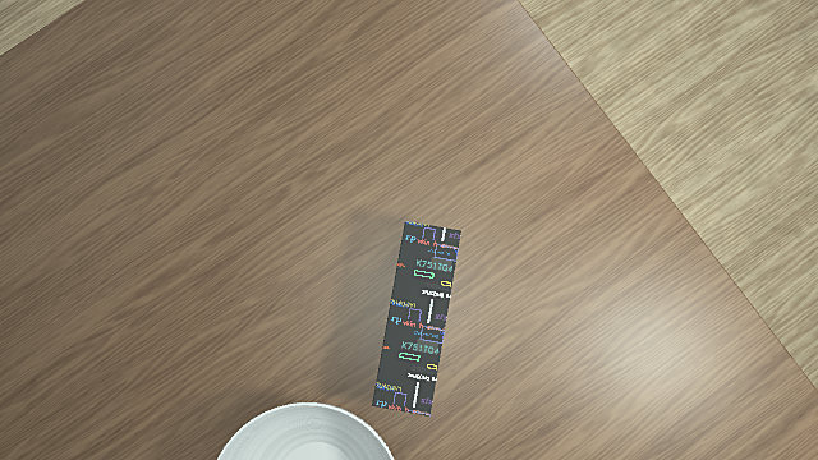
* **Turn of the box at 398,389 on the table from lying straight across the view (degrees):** 80
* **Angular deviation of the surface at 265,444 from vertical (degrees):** 46
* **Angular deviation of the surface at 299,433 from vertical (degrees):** 52
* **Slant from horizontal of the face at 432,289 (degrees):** 0
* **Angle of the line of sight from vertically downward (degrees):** 6
